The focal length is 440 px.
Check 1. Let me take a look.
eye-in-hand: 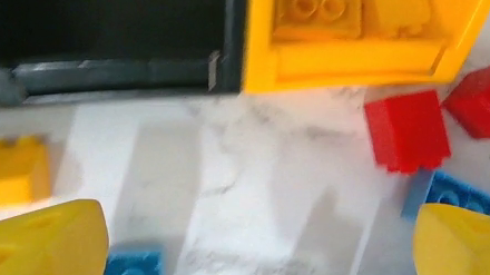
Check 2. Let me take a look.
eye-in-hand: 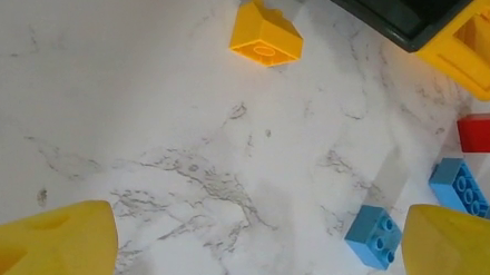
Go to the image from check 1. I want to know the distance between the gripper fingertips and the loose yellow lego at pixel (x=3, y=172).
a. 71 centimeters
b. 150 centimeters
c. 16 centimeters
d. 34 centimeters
c. 16 centimeters
